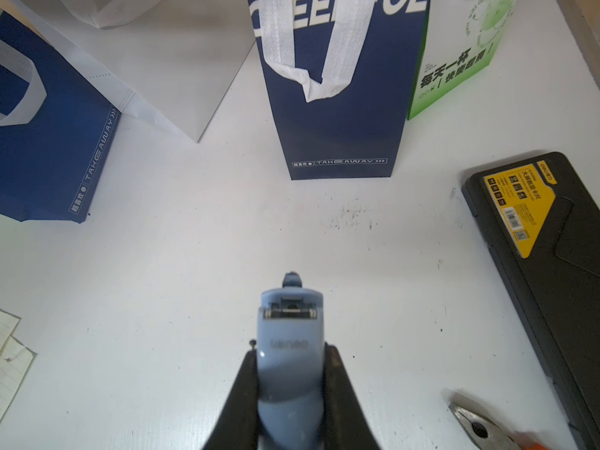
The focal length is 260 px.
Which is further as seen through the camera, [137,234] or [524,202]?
[137,234]

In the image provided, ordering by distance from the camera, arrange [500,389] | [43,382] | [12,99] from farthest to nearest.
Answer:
[43,382] → [12,99] → [500,389]

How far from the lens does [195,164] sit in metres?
0.365

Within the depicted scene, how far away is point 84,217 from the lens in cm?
36.6

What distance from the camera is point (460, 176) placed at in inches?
11.80

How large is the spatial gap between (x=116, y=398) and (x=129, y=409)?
2.1cm

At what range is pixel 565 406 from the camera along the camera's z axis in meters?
0.217

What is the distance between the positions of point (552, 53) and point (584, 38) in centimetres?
4.4

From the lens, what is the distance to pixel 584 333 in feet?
0.727

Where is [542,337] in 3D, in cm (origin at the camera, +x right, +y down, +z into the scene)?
(20.3, 8.8, 22.9)

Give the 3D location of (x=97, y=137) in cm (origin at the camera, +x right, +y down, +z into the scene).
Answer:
(-31.0, -12.5, 37.1)

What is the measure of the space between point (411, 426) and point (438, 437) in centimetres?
2.2

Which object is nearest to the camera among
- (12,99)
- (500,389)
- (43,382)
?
(500,389)

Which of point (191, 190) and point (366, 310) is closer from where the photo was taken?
point (366, 310)

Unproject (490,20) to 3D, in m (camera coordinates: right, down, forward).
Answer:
(0.196, -0.198, 0.272)

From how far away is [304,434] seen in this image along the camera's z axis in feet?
0.256

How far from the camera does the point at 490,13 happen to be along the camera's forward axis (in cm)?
26.5

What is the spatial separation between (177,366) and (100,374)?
0.103 metres

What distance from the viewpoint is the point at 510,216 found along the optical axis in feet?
0.839

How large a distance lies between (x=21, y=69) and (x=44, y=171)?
11.4 cm

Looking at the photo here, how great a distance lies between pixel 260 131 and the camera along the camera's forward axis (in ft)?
1.193

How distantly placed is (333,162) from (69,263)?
39.3 centimetres

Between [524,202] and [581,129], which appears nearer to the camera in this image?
[524,202]
